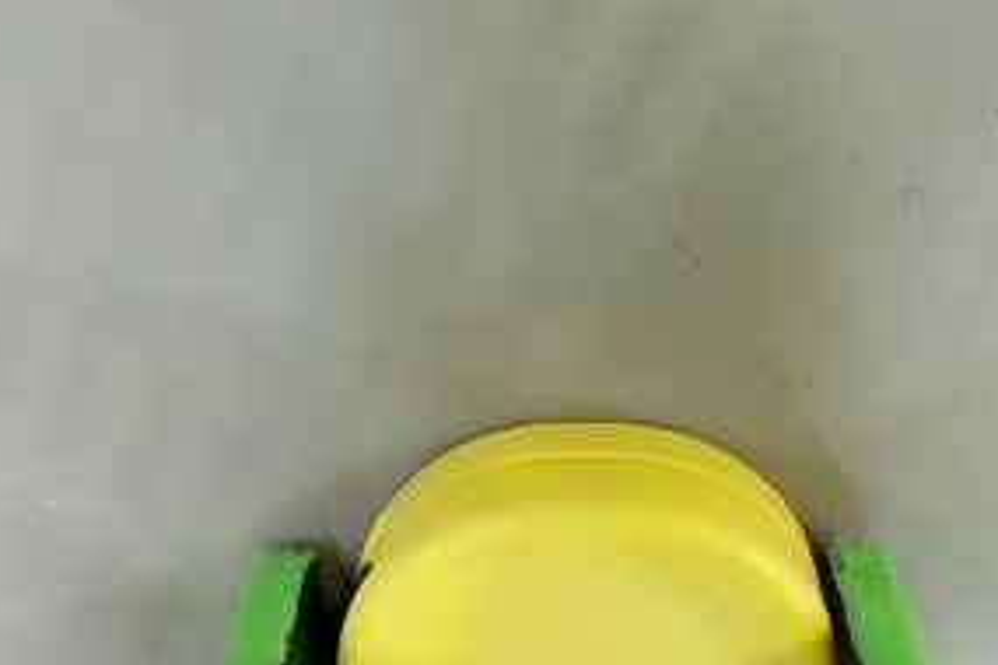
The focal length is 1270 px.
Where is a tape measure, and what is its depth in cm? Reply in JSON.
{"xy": [590, 649], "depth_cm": 12.1}
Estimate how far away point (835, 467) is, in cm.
15.0
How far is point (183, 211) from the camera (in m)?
0.14
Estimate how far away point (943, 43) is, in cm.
13.3
